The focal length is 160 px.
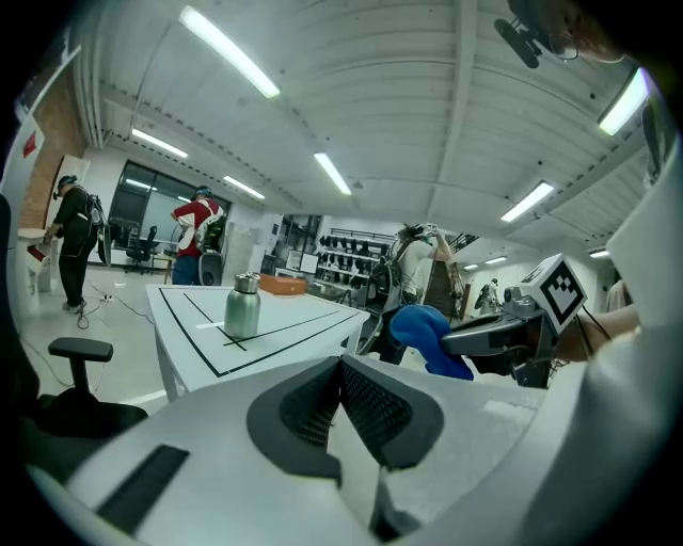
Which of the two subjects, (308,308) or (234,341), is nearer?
(234,341)

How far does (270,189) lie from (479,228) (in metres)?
5.444

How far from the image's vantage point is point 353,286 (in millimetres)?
3812

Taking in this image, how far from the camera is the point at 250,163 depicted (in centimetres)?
288.9

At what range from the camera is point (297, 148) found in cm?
232.9

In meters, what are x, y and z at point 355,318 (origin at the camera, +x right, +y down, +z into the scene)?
(0.070, 0.192, 0.711)

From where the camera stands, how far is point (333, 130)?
5.996 feet

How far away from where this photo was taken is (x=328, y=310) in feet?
2.407

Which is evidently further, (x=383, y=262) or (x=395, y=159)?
(x=395, y=159)

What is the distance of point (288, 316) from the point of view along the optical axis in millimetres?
542

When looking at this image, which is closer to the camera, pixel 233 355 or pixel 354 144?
pixel 233 355

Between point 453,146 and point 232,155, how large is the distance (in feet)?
12.801

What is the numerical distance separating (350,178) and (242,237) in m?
3.875

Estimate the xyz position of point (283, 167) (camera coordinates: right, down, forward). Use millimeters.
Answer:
(-1217, -2314, 2985)

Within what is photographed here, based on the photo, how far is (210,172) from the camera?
123.20 inches

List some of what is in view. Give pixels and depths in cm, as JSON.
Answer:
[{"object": "bottle", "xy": [242, 305], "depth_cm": 29.9}, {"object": "cloth", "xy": [421, 332], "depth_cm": 19.0}]

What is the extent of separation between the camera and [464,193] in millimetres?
2343

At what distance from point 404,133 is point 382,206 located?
2.329 meters
